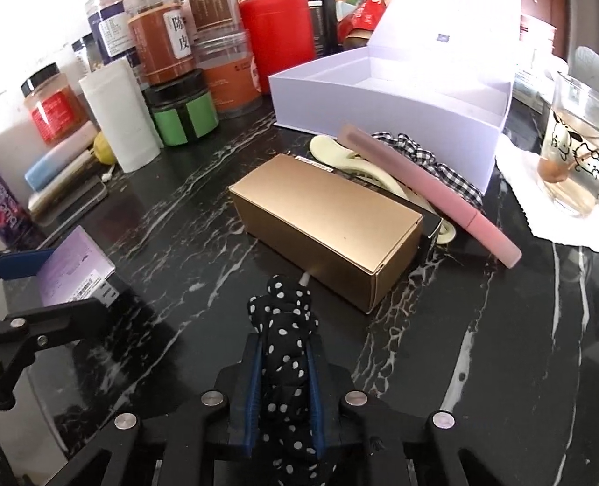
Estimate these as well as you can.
point-to-point distance the gold box located at (327, 232)–the black marble table located at (499, 368) (cm) ... 11.1
Euclidean distance the point at (498, 295) to the black dotted scrunchie located at (285, 321) (cm) ... 12.3
the black marble table located at (499, 368) camera range (cm) ... 10.7
camera depth of the gold box located at (327, 232) (cm) ... 12.8
the point at (162, 240) depth estimate (cm) ... 19.5
the point at (237, 160) to the point at (162, 240) straight line (cm) ... 10.6
the point at (202, 287) ↔ the point at (110, 244) distance (cm) ... 11.2
